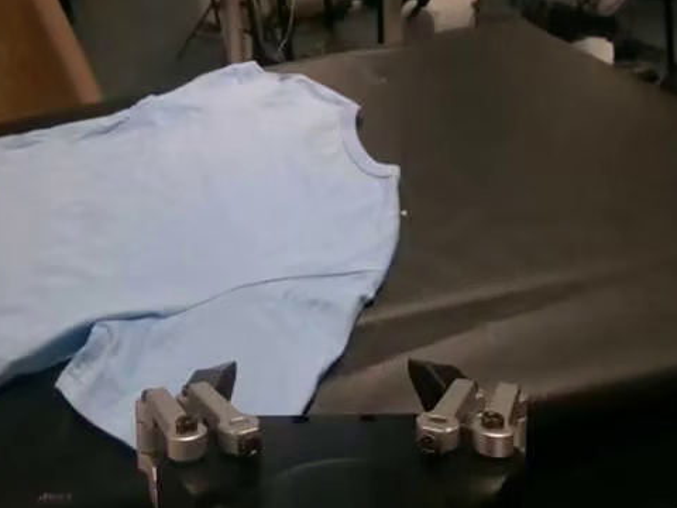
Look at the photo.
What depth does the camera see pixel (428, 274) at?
About 0.350 m.
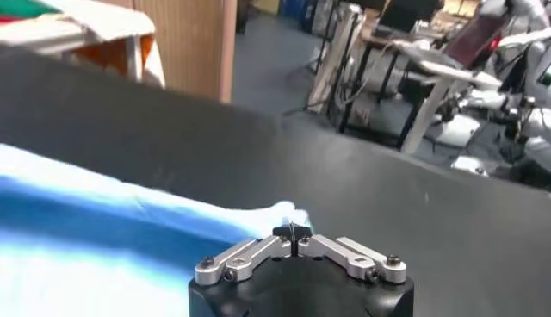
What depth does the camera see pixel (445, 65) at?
About 1.333 m.
